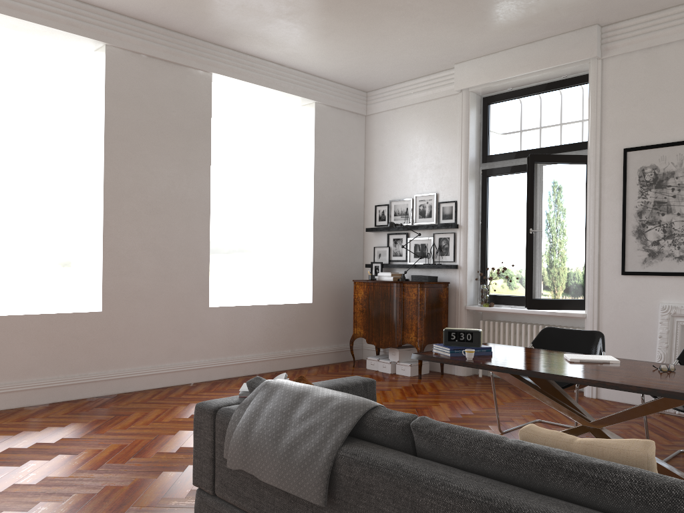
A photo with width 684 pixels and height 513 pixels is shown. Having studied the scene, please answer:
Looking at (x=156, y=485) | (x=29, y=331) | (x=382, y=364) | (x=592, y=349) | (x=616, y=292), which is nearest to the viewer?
(x=156, y=485)

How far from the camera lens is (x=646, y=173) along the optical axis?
19.8 ft

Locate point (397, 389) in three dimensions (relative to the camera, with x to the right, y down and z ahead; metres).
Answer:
(0.63, 1.36, 6.69)

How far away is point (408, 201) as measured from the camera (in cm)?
824

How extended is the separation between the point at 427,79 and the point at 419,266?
8.34ft

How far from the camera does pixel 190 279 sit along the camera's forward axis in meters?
6.87

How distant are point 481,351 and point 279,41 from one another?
14.8 ft

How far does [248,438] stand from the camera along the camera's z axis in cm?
274

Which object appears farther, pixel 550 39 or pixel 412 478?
pixel 550 39

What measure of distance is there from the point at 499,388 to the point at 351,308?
2.65 meters

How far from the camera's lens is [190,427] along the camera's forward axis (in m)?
5.00

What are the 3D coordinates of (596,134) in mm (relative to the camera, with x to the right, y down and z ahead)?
(2749, -1454, 6388)

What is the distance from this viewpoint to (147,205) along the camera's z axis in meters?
6.50

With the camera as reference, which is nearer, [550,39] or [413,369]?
[550,39]

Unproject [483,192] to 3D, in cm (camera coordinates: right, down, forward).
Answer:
(185, -101, 771)

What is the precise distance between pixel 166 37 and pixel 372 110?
3.25m

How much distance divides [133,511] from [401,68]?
6.30m

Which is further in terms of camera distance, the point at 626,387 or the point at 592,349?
the point at 592,349

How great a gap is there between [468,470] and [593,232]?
4.94m

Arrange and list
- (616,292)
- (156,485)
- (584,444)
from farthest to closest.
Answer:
(616,292) → (156,485) → (584,444)

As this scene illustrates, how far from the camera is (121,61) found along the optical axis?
20.6ft

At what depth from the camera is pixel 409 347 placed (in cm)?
778

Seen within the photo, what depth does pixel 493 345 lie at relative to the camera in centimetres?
487
